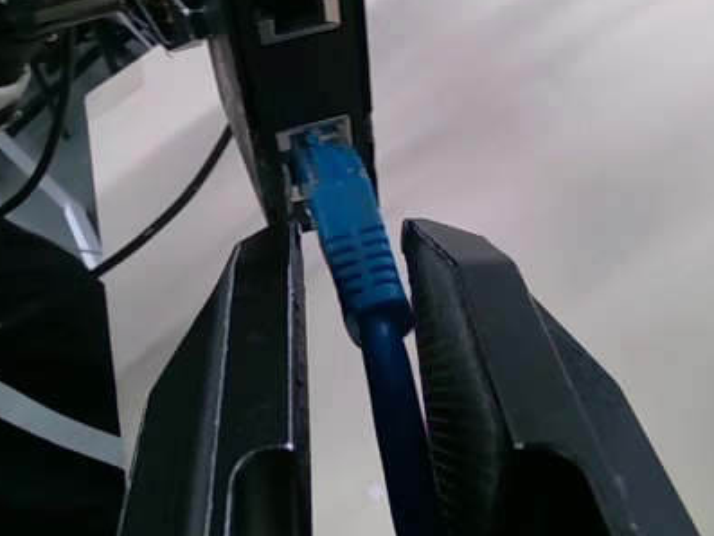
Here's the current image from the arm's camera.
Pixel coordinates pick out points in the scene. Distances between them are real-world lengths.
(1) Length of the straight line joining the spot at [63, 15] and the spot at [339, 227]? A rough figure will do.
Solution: 0.13m
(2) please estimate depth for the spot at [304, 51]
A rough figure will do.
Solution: 0.11m
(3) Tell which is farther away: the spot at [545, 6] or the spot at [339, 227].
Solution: the spot at [545, 6]
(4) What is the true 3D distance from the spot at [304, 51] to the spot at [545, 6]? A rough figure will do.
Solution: 0.28m
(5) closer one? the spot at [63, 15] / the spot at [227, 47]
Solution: the spot at [227, 47]
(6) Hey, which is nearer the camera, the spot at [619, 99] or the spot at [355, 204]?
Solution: the spot at [355, 204]
